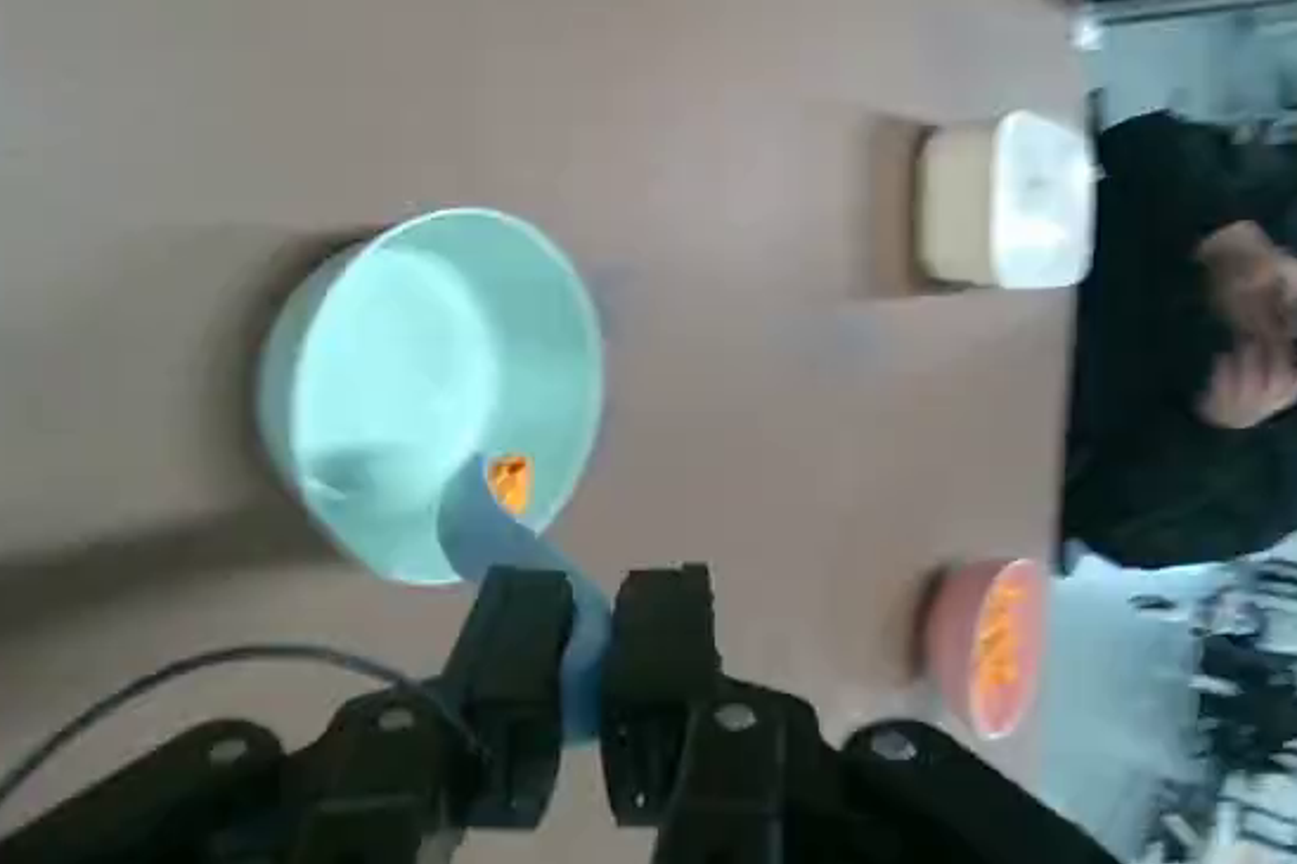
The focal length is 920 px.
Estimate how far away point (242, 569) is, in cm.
28.6
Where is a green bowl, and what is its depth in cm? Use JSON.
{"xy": [436, 349], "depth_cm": 33.3}
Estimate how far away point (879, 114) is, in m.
0.59
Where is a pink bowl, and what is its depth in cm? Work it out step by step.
Location: (988, 611)
Edges: (985, 562), (985, 737)
Size in the image = 737 - 562 = 175 px
True size ≈ 13.2 cm
Distance = focal length * true size / size in the image = 920 * 13.2 / 175 = 69.4 cm
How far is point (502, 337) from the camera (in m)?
0.35
